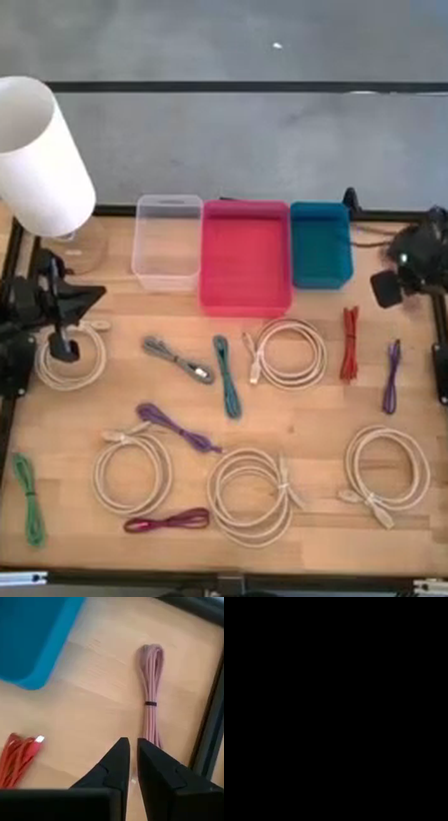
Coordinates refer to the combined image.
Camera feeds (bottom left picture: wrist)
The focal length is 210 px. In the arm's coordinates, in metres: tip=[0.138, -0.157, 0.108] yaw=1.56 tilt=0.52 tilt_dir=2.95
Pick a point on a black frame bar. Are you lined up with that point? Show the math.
Black frame bar: pixel (222, 702)
Spot straight below the gripper: (112, 743)
Offset right in the image ≈ 0.128 m
Offset up in the image ≈ 0.049 m
Image right, in the arm's axes = (cos(yaw), sin(yaw)) = (cos(1.56), sin(1.56)) = (0.011, 1.000)
Image up, in the arm's axes = (-sin(yaw), cos(yaw)) = (-1.000, 0.011)
Move = offset right * image right + offset up * image up = 0.128 * (0.011, 1.000) + 0.049 * (-1.000, 0.011) = (-0.048, 0.129) m
Goal = tip + move = (0.138, -0.157) + (-0.048, 0.129) = (0.090, -0.028) m
Length of the move = sqrt((-0.048)^2 + 0.129^2) = 0.138 m
Lined up (within 0.02 m)? 0.138 >= 0.02, so no
